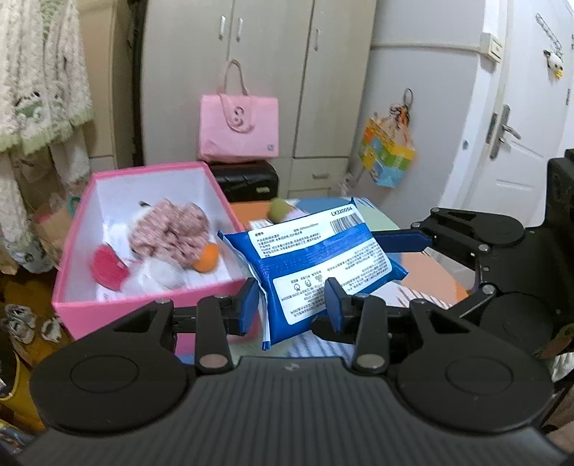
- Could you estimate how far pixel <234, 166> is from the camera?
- 41.5 in.
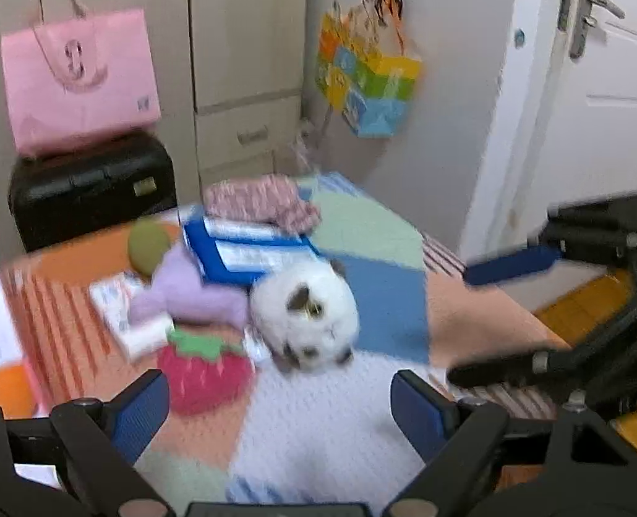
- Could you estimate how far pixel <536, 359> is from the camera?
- 7.0 in.
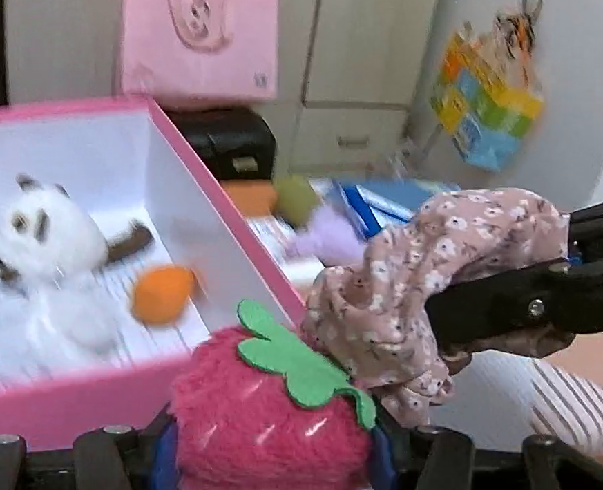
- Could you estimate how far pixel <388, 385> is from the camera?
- 5.4 in.
